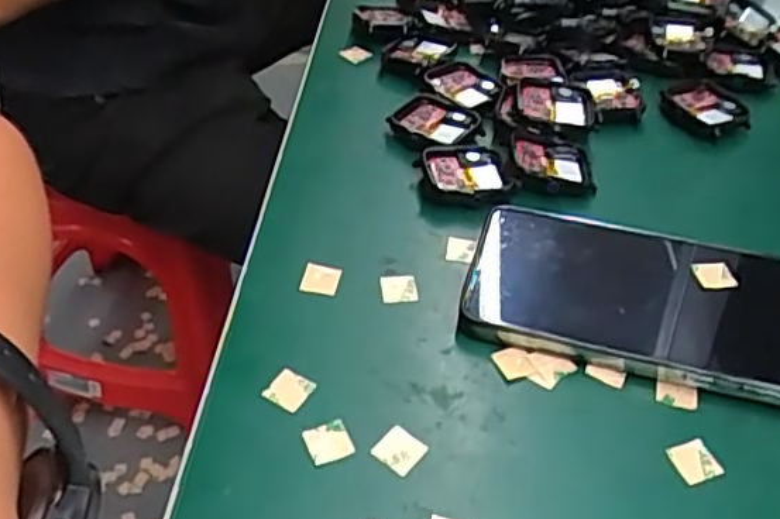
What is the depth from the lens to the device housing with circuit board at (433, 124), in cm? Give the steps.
Opposite edges: (388, 125), (478, 114)
Real size across the line of sight ≈ 5.0 cm
Size in pixels = √((478 - 388)² + (125 - 114)²) = 91 px
Focal length ≈ 800 px
Distance = focal length · real size / size in pixels = 800 · 5.0 / 91 = 44.0 cm
